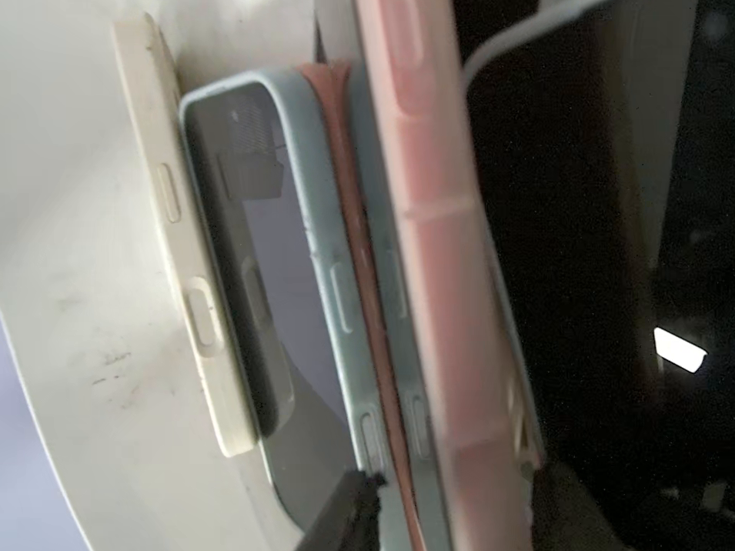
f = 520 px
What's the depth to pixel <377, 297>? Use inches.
5.3 in
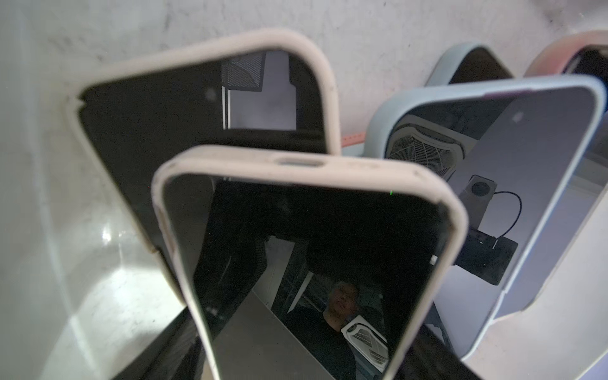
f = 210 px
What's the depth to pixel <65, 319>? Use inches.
3.1 in
